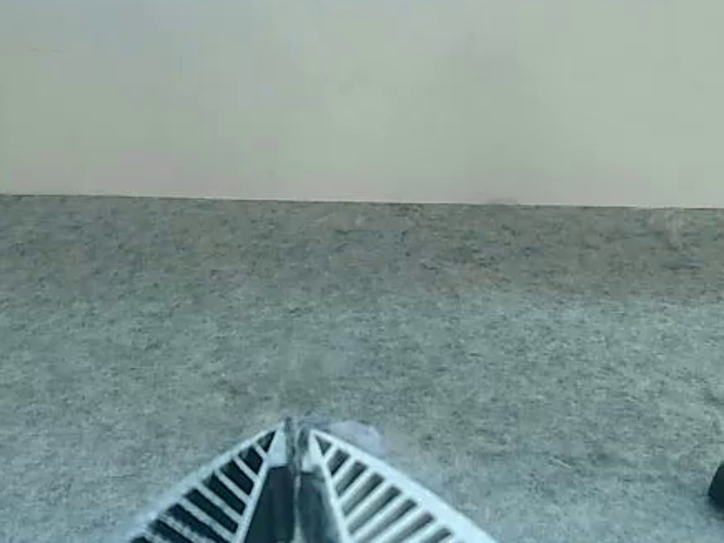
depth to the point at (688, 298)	14.8 in
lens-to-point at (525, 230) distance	17.3 in
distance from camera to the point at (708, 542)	9.9 in
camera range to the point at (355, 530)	4.1 in
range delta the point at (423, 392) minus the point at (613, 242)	-4.2 in
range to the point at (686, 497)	10.6 in
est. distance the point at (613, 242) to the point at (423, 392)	6.7 in
